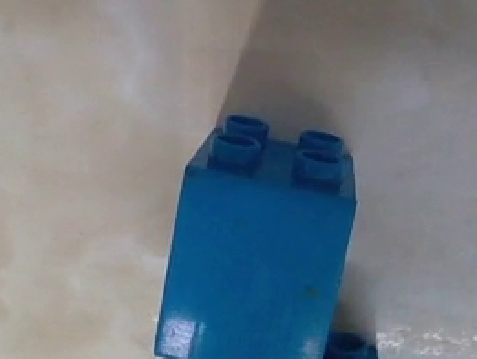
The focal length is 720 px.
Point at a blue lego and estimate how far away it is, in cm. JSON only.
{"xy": [267, 204], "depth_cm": 12.9}
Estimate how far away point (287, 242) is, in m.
0.130
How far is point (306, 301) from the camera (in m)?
0.131
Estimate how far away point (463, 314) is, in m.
0.163
